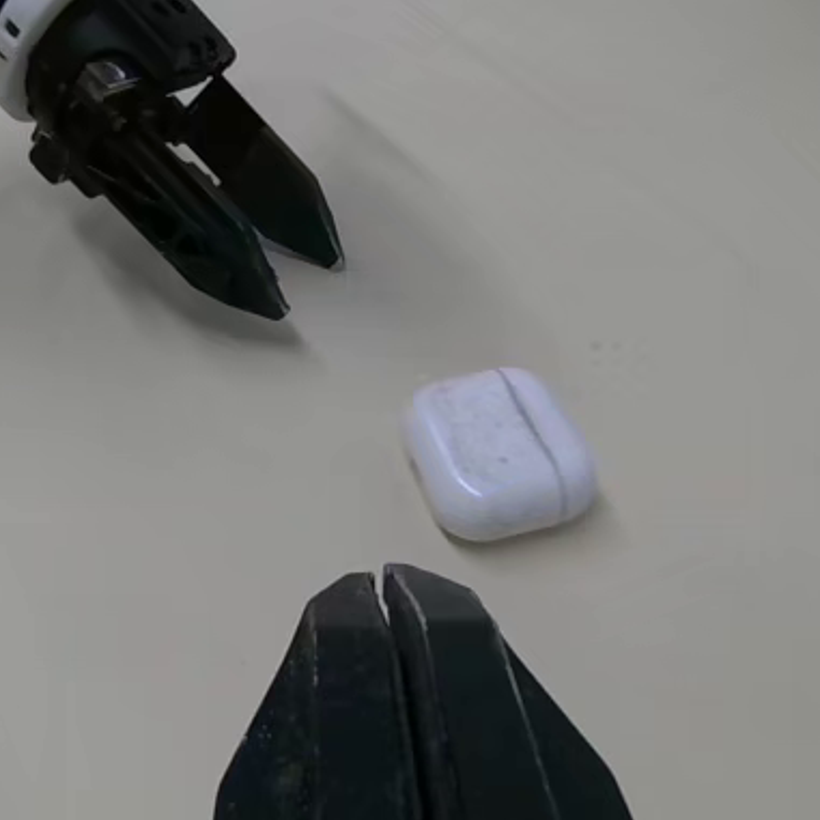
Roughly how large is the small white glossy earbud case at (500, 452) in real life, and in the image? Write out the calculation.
Real span ≈ 4.4 cm
Opposite edges: (418, 473), (577, 433)
Apparent span = √((577 − 418)² + (473 − 433)²) = 164 px
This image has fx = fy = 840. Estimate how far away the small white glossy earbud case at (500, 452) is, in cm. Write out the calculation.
Distance = focal length × real span / apparent span = 840 × 4.4 / 164 = 22.5 cm
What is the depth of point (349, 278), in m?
0.289
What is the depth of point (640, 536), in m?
0.217
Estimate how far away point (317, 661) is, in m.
0.073
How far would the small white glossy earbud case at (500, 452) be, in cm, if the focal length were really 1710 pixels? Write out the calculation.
Distance = focal length × real span / apparent span = 1710 × 4.4 / 164 = 45.9 cm
